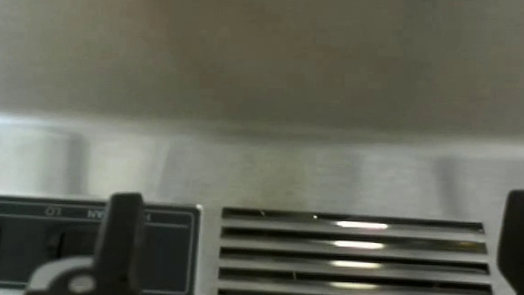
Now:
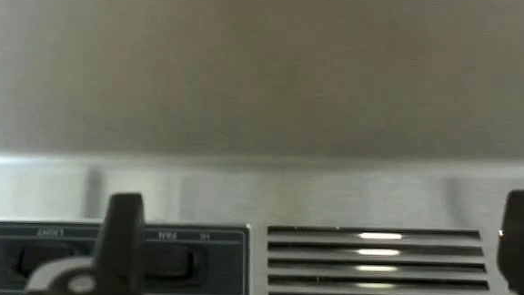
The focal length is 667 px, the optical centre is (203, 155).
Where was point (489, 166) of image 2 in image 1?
[498, 145]
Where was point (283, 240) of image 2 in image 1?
[241, 226]
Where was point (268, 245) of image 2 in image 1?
[223, 231]
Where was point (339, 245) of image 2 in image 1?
[311, 234]
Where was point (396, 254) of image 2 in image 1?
[380, 248]
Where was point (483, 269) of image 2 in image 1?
[485, 269]
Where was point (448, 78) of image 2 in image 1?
[452, 30]
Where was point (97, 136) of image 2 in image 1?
[20, 89]
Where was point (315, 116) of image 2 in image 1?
[286, 74]
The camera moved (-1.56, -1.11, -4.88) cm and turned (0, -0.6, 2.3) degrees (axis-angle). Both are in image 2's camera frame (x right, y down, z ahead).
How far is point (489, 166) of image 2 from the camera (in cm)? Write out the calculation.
Match in image 1: (498, 145)
Lens distortion: small
With the camera's turn undone = (498, 145) rotated by (0, 0.6, -2.3) degrees = (506, 133)
Shift in y = 133 - 166 = -33 px
Pixels from centre = 133 - 155 = -22 px
Depth = (focal length * move down - pixels from centre * move ahead) / shift = (667 * (-1.11) - (-22) * (-4.88)) / (-33) = (-740.37 - 107.36) / (-33) = -847.73 / (-33) = 25.7 cm
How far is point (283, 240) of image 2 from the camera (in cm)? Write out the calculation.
Match in image 1: (241, 226)
Lens distortion: small
With the camera's turn undone = (241, 226) rotated by (0, 0.6, -2.3) degrees = (251, 224)
Shift in x = 251 - 283 = -32 px
Pixels from centre = 251 - 203 = 48 px
Depth = (focal length * move right - pixels from centre * move ahead) / shift = (667 * (-1.56) - 48 * (-4.88)) / (-32) = (-1040.52 - (-234.24)) / (-32) = -806.28 / (-32) = 25.2 cm
